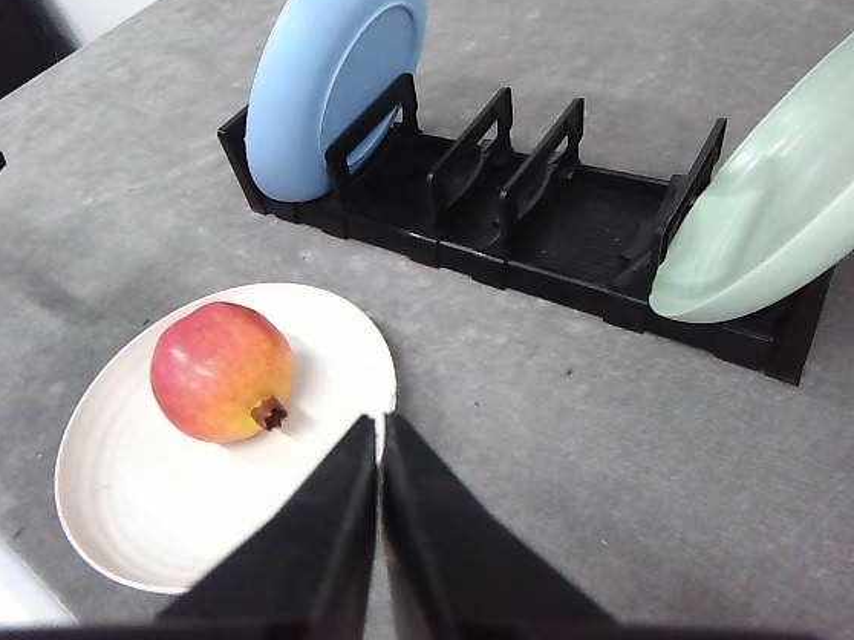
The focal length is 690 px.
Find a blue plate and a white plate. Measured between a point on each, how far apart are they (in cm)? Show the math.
Blue plate: at (349, 31), depth ≈ 42.3 cm
White plate: at (155, 502), depth ≈ 39.0 cm
Difference across the image ≈ 29.6 cm
Depth difference = 42.3 - 39.0 = 3.3 cm
Distance = √(difference across the image² + depth difference²) = √(29.6² + 3.3²) = 29.8 cm
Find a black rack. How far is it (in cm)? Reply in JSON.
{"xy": [563, 230], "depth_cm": 46.8}
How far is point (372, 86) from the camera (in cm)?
49.3
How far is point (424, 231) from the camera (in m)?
0.473
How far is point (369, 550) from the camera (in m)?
0.102
